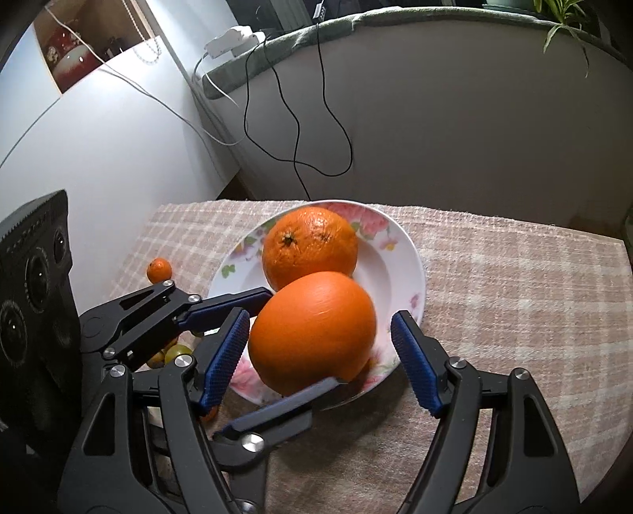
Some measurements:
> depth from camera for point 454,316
Approximately 15.6 cm
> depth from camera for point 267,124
Approximately 52.6 cm
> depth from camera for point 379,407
Approximately 13.7 cm
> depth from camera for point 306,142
Approximately 53.8 cm
